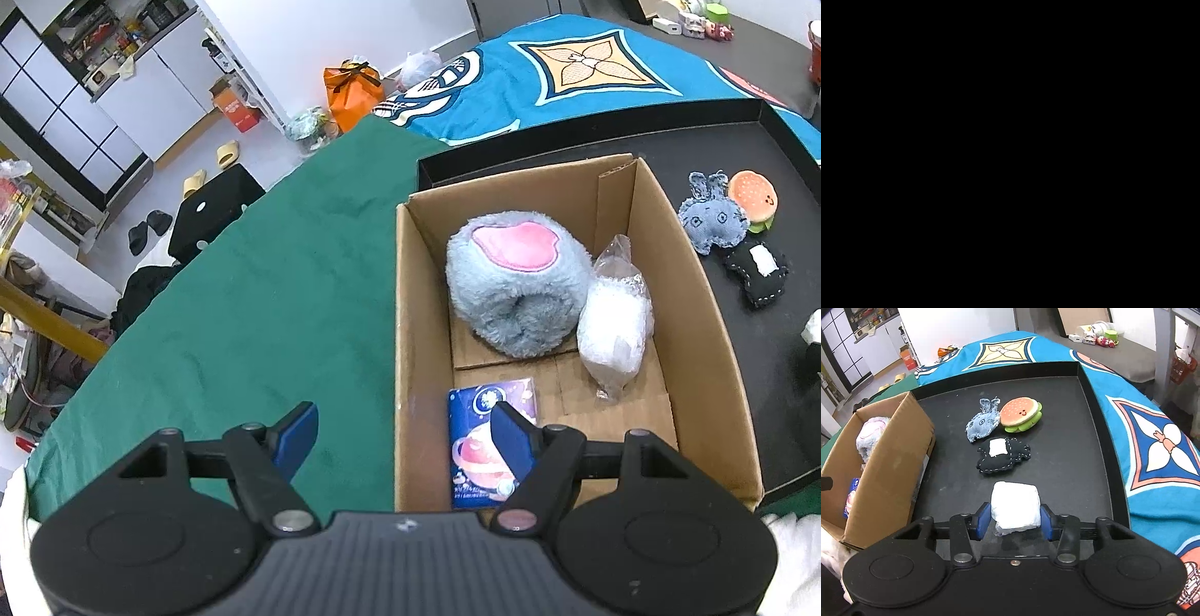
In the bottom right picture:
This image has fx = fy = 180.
Okay, the surface at (x=875, y=448) versus the black tray at pixel (x=1093, y=440): which one's closer to the camera?
The surface at (x=875, y=448)
the depth at the surface at (x=1107, y=383)?
0.276 m
depth of the surface at (x=1155, y=398)
0.436 m
Please determine whether the white wrapped packet at pixel (x=1015, y=504) is closer to the camera than the surface at (x=1073, y=405). (yes/no)
Yes
What's the z-distance of the surface at (x=1029, y=456) from the camera?
0.219 m
distance camera the surface at (x=1040, y=535)
0.170 m
